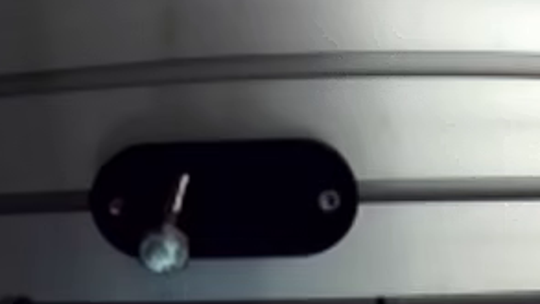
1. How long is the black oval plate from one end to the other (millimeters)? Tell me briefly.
105 mm or so.
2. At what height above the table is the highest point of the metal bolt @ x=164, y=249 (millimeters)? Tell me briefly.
It reaches 53 mm.
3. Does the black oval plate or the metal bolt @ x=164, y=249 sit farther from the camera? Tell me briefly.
Farther: the black oval plate
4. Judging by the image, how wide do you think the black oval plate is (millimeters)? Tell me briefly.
Around 43 mm across.
